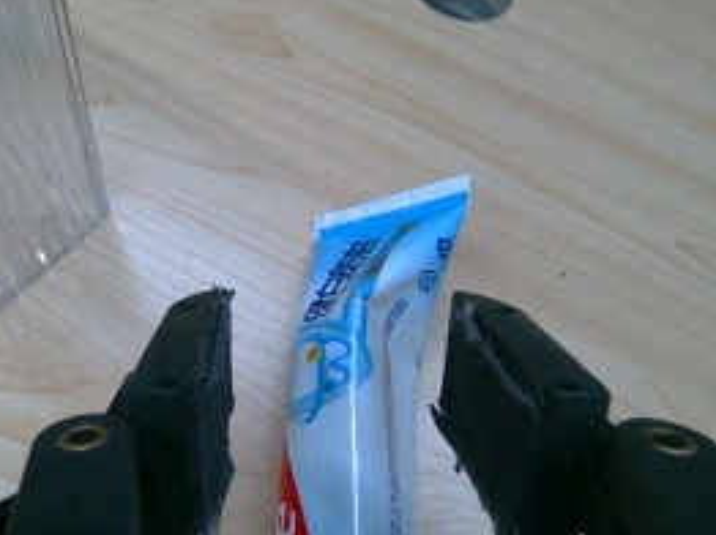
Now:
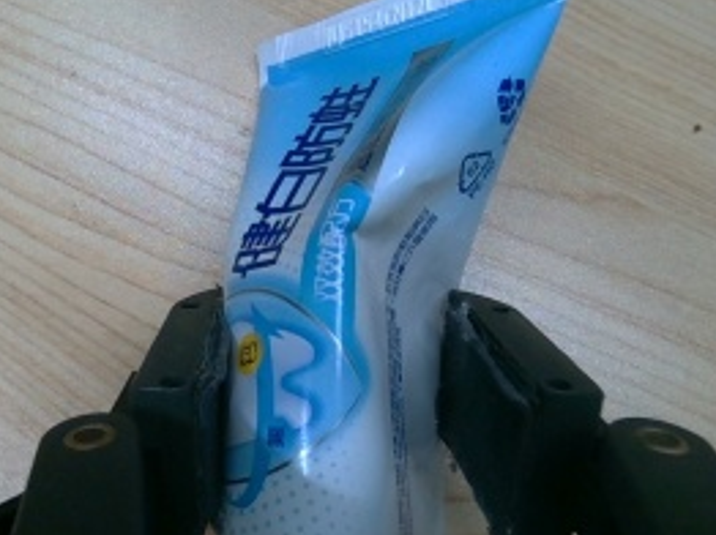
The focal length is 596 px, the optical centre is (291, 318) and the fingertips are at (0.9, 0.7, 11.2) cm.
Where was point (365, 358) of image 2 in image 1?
[371, 356]
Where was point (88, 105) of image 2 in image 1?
[216, 242]
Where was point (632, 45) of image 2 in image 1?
[524, 228]
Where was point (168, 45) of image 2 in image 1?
[261, 213]
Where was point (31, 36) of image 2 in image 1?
[187, 205]
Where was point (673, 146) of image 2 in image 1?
[549, 283]
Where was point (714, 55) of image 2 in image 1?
[572, 237]
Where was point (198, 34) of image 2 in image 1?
[279, 209]
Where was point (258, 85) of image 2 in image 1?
[313, 239]
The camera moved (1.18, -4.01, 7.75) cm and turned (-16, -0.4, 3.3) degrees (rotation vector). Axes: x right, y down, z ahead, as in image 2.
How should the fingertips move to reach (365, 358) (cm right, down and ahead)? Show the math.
Match in image 1: (371, 356)
Lens distortion: small
With the camera's turn undone = (371, 356) rotated by (16, 0.4, -3.3) degrees = (374, 183)
Disparity in y = 183 − 358 = -175 px
Pixels from centre = 183 − 318 = -135 px
Depth = (focal length × move down − pixels from centre × move ahead) / disparity = (596 × (-4.01) − (-135) × 7.75) / (-175) = (-2389.96 − (-1046.25)) / (-175) = -1343.71 / (-175) = 7.7 cm
Right of the camera = (x − centre x) × depth / focal length = (365 − 291) × 7.7 / 596 = 1.0 cm
Down from the camera = (y − centre y) × depth / focal length = (358 − 318) × 7.7 / 596 = 0.5 cm
Offset = (right, down, depth) − fingertips = (1.0, 0.5, 7.7) − (0.9, 0.7, 11.2) = (0.1, -0.2, -3.5) cm
Between the fingers? maybe
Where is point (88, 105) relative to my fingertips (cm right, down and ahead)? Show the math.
Match in image 1: (216, 242)
Lens distortion: small
With the camera's turn undone = (216, 242) rotated by (16, 0.4, -3.3) degrees = (205, 67)
Disparity in x = 205 − 88 = 117 px
Pixels from centre = 205 − 291 = -86 px
Depth = (focal length × move right − pixels from centre × move ahead) / disparity = (596 × 1.18 − (-86) × 7.75) / 117 = (703.28 − (-666.5)) / 117 = 1369.78 / 117 = 11.7 cm
Right of the camera = (x − centre x) × depth / focal length = (88 − 291) × 11.7 / 596 = -4.0 cm
Down from the camera = (y − centre y) × depth / focal length = (105 − 318) × 11.7 / 596 = -4.2 cm
Offset = (right, down, depth) − fingertips = (-4.0, -4.2, 11.7) − (0.9, 0.7, 11.2) = (-4.9, -4.9, 0.5) cm
Between the fingers? no
